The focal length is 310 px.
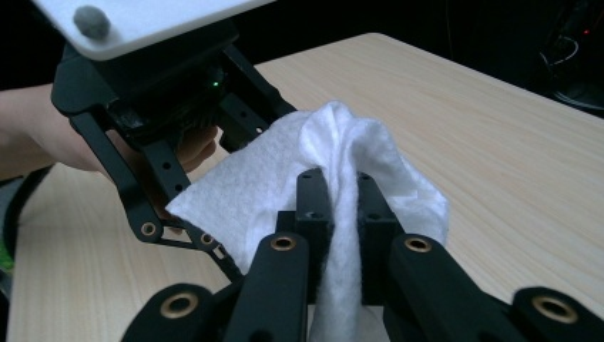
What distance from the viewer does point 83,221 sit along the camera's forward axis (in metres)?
0.284

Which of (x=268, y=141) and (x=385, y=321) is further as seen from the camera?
(x=268, y=141)

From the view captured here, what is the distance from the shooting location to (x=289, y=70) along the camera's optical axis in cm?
49.9

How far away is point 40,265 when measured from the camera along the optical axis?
25.2 centimetres

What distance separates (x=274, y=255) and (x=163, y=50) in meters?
0.085

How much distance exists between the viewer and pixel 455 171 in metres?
0.311

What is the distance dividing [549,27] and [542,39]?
4.6cm

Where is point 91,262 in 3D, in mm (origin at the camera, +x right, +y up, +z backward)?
(-172, -76, -252)

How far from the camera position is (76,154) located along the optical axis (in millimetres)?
155

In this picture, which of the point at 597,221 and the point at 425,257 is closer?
the point at 425,257

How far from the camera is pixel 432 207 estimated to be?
4.34 inches

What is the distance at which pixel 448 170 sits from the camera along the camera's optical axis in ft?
1.025

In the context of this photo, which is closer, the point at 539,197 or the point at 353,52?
the point at 539,197

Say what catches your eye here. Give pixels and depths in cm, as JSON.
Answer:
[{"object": "wipe", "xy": [271, 178], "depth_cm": 11.1}]

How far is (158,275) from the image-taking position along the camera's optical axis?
0.790 feet

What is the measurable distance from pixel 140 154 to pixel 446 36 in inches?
65.52

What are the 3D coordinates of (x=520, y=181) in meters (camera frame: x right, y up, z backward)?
(0.211, -0.011, -0.296)
